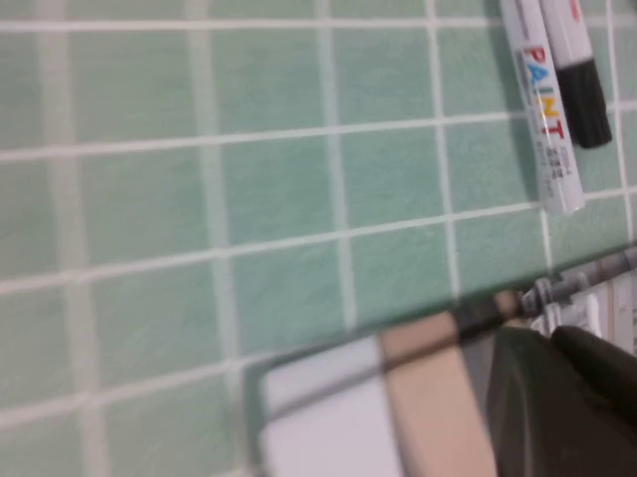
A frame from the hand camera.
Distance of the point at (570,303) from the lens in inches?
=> ~10.1 inches
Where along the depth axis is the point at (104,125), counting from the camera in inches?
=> ~7.9 inches
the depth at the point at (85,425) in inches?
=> ~7.8 inches
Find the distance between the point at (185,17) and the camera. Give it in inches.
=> ~8.3 inches
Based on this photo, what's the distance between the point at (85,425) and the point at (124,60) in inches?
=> ~4.8 inches
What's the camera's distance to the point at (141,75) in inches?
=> ~8.1 inches
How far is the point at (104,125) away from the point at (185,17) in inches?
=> ~1.9 inches
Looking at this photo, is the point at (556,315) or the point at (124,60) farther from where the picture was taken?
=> the point at (556,315)
